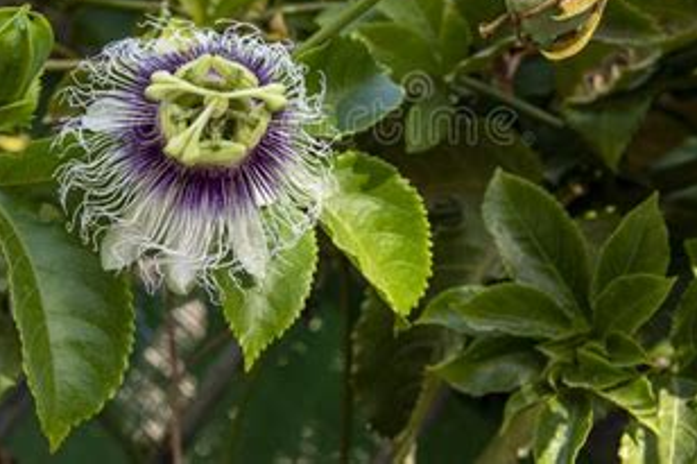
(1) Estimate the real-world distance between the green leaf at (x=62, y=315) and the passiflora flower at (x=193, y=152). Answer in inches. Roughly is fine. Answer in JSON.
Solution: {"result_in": 2}
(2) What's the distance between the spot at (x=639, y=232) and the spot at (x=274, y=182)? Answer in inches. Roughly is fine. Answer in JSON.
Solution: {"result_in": 4}
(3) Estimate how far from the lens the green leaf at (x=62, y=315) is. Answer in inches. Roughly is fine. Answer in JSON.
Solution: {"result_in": 23}
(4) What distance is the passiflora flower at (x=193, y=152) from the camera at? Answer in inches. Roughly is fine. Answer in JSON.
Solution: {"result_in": 23}
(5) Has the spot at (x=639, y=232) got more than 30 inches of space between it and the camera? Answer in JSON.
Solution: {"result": false}
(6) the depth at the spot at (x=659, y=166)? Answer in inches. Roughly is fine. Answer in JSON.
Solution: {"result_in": 32}
